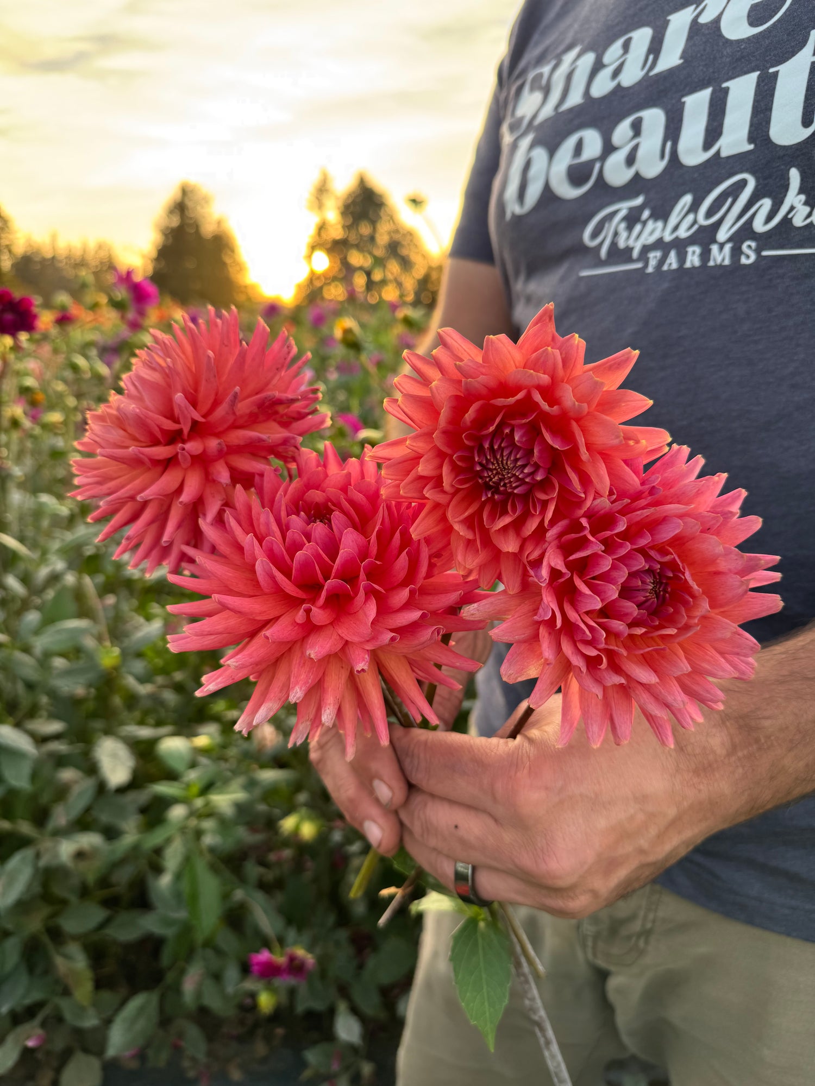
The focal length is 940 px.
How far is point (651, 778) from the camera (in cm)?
41.8
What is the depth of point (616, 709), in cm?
33.8
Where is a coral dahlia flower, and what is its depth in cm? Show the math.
Location: (324, 600)
Opposite edges: (224, 516), (437, 720)
Span in the image = √((437 − 224)² + (720 − 516)²) = 295 px
Real span ≈ 11.0 cm
Distance from the camera = focal length × real span ÷ span in the image = 940 × 11.0 ÷ 295 = 35.1 cm
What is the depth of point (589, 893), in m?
0.422
